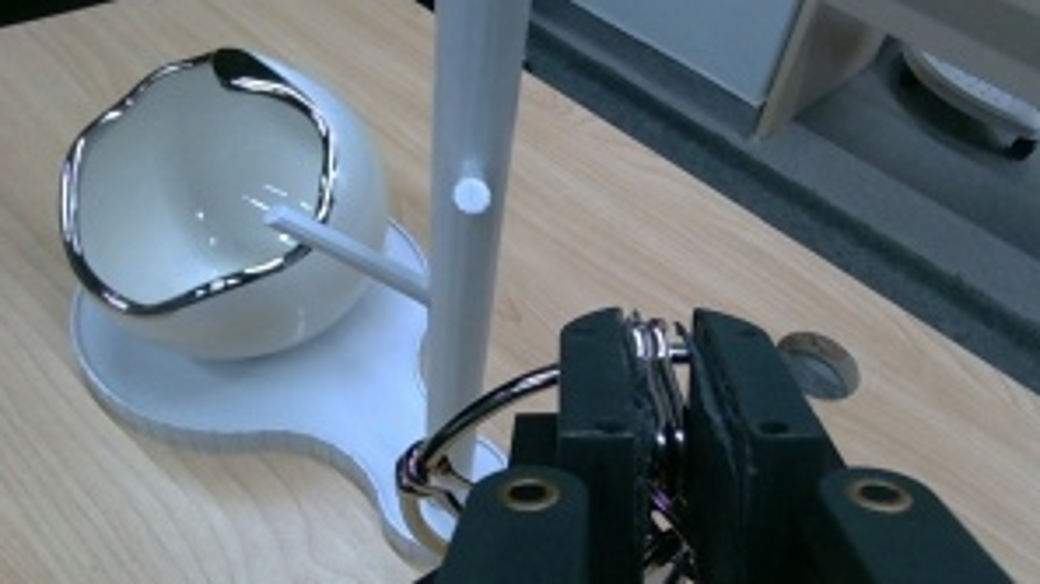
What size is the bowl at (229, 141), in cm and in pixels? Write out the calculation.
True size ≈ 12.6 cm
Opposite edges: (83, 279), (368, 136)
Size in the image = √((368 - 83)² + (279 - 136)²) = 319 px
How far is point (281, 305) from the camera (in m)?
0.308
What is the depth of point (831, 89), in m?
1.833
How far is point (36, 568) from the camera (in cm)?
29.1
